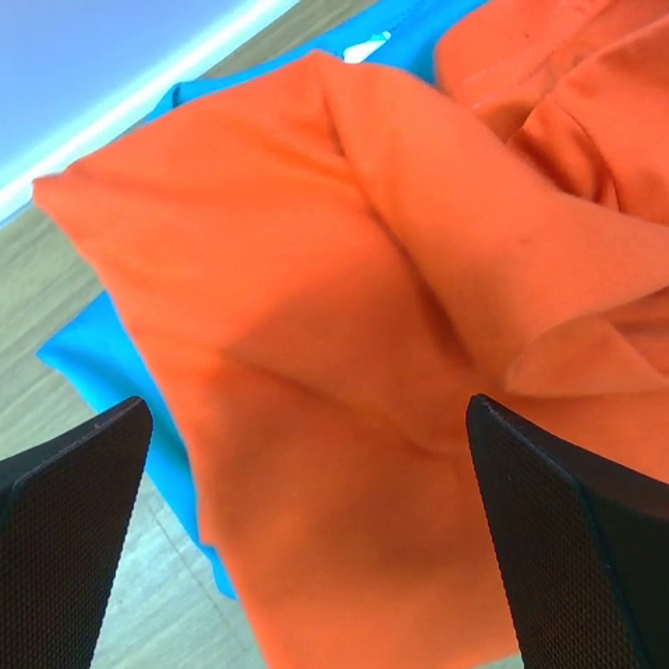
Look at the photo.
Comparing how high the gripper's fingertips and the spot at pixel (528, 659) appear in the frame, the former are higher.
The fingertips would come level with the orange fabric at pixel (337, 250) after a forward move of 6cm.
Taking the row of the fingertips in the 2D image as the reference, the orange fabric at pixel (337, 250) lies above it.
